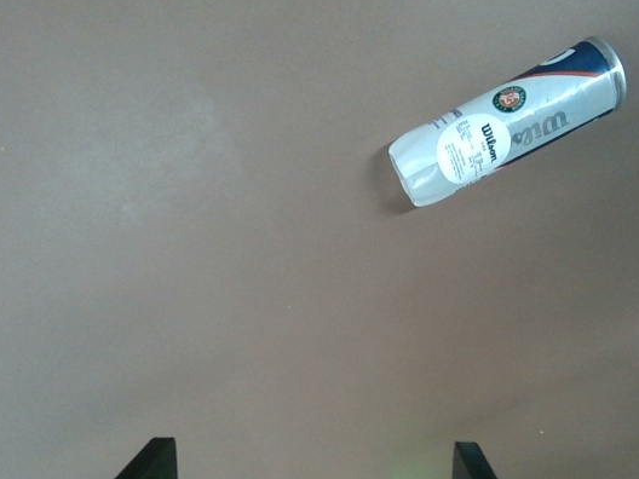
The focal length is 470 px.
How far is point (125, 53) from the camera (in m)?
0.465
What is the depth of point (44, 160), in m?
0.498
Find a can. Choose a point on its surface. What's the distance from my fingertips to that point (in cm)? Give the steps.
Where the fingertips would meet: at (315, 469), depth ≈ 16.4 cm
Can: at (505, 123), depth ≈ 42.7 cm
Ahead = object depth - fingertip depth = 42.7 - 16.4 = 26.3 cm
Right of the fingertips ≈ 15.7 cm
Down from the fingertips ≈ -21.6 cm
Total distance = sqrt(ahead^2 + right^2 + down^2) = sqrt(26.3^2 + 15.7^2 + (-21.6)^2) = 37.5 cm
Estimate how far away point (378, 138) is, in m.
0.499
